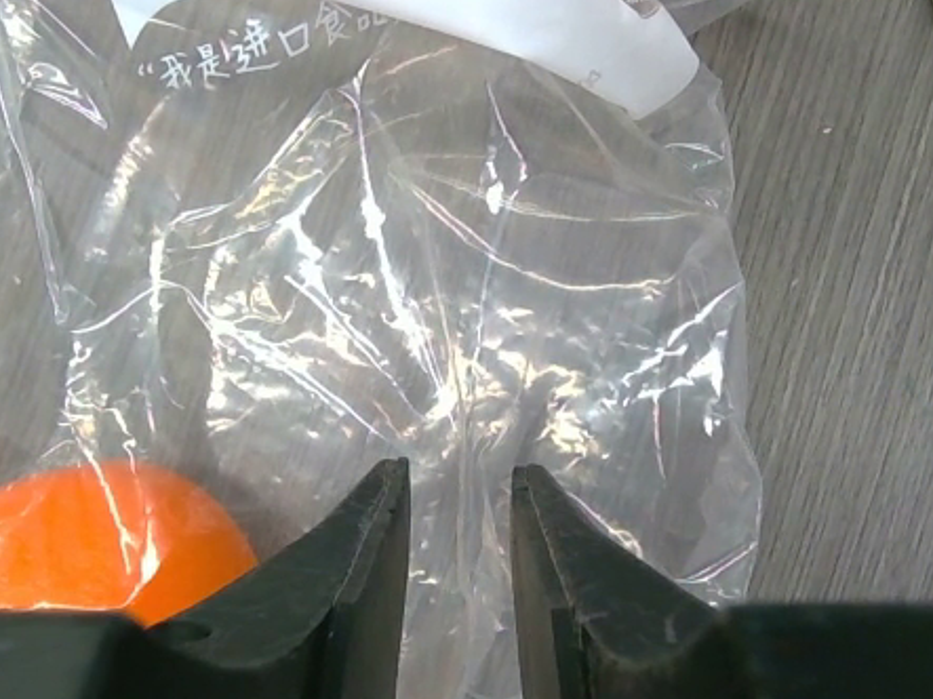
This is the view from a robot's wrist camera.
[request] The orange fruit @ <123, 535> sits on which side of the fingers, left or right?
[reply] left
